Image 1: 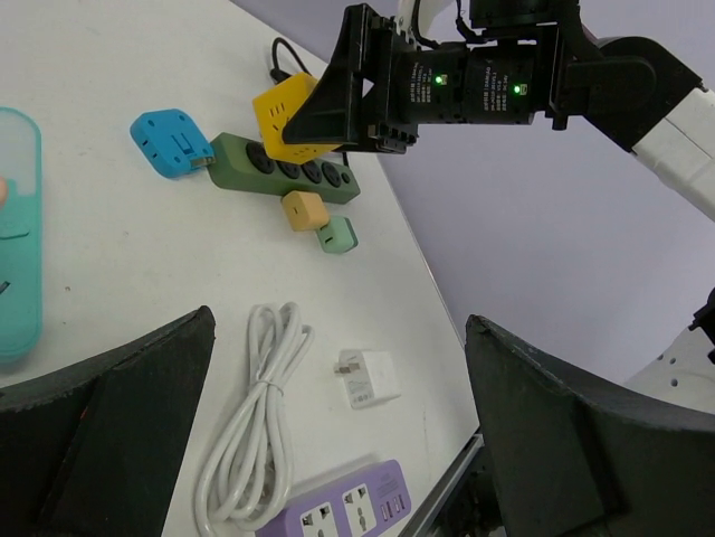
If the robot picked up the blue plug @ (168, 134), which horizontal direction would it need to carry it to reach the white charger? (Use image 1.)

right

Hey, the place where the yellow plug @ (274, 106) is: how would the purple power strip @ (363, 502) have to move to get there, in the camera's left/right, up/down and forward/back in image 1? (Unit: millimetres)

left by 80; up by 337; forward by 40

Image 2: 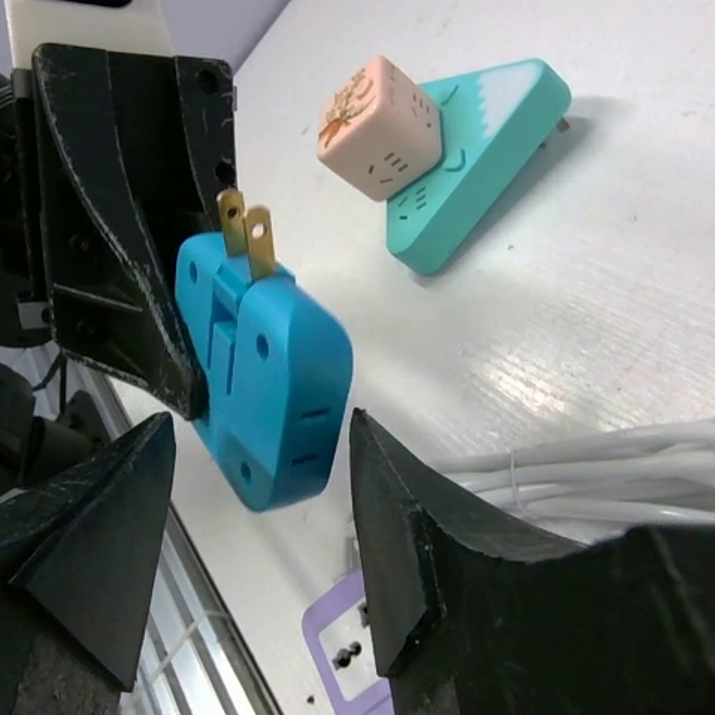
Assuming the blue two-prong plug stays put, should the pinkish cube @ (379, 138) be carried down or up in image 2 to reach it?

down

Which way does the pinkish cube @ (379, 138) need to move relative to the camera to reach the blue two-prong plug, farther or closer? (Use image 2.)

closer

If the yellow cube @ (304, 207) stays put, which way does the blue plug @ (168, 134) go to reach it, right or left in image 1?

right

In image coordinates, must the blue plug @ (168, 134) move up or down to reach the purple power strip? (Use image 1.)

down

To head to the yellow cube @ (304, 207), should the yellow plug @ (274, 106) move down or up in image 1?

down

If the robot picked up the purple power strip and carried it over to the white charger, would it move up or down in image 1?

up

